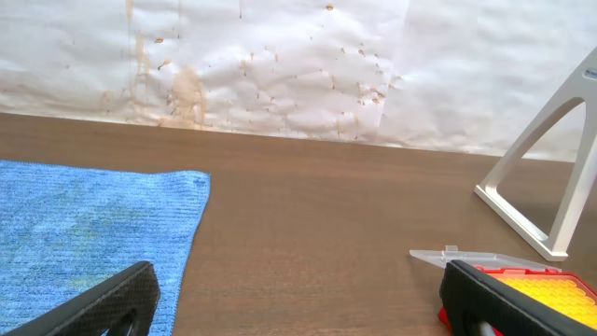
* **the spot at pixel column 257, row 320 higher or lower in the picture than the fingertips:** lower
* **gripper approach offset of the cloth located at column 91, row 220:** 19.4 cm
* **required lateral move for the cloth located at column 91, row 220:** left
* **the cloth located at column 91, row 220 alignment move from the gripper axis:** 24.2 cm to the left, 13.1 cm down
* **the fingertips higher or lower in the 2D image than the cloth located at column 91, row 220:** lower
